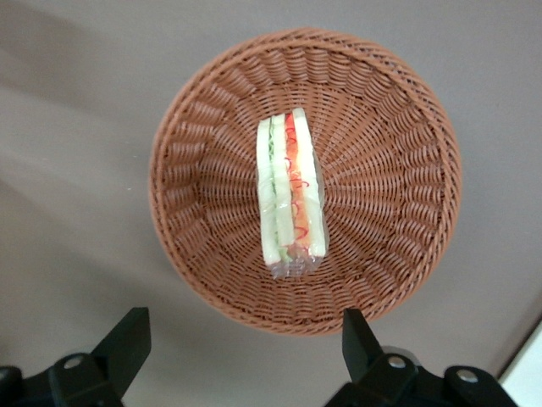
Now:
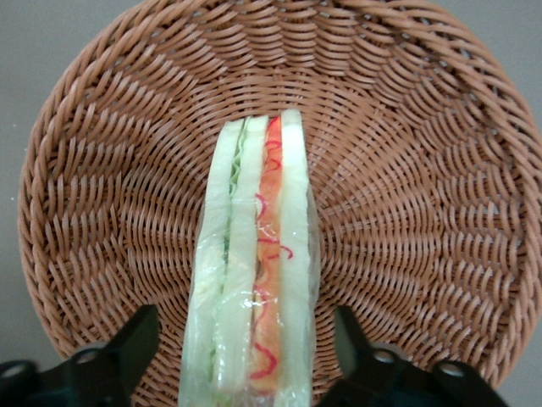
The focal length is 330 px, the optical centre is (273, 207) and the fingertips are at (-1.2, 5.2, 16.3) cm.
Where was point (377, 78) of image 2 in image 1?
[346, 81]
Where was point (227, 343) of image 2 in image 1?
[282, 227]
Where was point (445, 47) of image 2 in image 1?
[378, 62]
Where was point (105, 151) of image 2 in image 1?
[190, 148]
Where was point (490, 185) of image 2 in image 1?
[421, 135]
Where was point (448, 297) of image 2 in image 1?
[411, 210]
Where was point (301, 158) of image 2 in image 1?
[307, 135]
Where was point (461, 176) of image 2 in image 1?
[406, 133]
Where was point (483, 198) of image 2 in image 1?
[419, 144]
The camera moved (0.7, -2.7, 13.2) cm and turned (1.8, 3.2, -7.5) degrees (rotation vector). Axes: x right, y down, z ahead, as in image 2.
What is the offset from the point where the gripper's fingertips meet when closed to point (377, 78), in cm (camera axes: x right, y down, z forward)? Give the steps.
In image 1: (346, 81)
Lens distortion: small
Corrected for the turn = (346, 81) rotated by (-1.8, -3.2, 7.5) degrees = (341, 103)
Parallax in x = 341 - 377 = -36 px
Pixels from centre = 341 - 273 = 68 px
Depth = (focal length × move right - pixels from centre × move ahead) / parallax = (330 × 0.7 - 68 × 13.2) / (-36) = (231 - 897.6) / (-36) = -666.6 / (-36) = 18.5 cm
Right of the camera = (x - centre x) × depth / focal length = (377 - 273) × 18.5 / 330 = 5.8 cm
Down from the camera = (y - centre y) × depth / focal length = (78 - 207) × 18.5 / 330 = -7.2 cm
From the fingertips = (right, down, depth) - fingertips = (5.8, -7.2, 18.5) - (-1.2, 5.2, 16.3) = (7.0, -12.4, 2.2) cm
Between the fingers? no
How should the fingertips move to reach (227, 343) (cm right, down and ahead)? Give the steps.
In image 1: (282, 227)
Lens distortion: small
Corrected for the turn = (282, 227) rotated by (-1.8, -3.2, 7.5) degrees = (260, 237)
Parallax in y = 237 - 343 = -106 px
Pixels from centre = 237 - 207 = 30 px
Depth = (focal length × move down - pixels from centre × move ahead) / parallax = (330 × (-2.7) - 30 × 13.2) / (-106) = (-891 - 396) / (-106) = -1287 / (-106) = 12.1 cm
Right of the camera = (x - centre x) × depth / focal length = (227 - 273) × 12.1 / 330 = -1.7 cm
Down from the camera = (y - centre y) × depth / focal length = (343 - 207) × 12.1 / 330 = 5.0 cm
From the fingertips = (right, down, depth) - fingertips = (-1.7, 5.0, 12.1) - (-1.2, 5.2, 16.3) = (-0.5, -0.2, -4.2) cm
Between the fingers? maybe
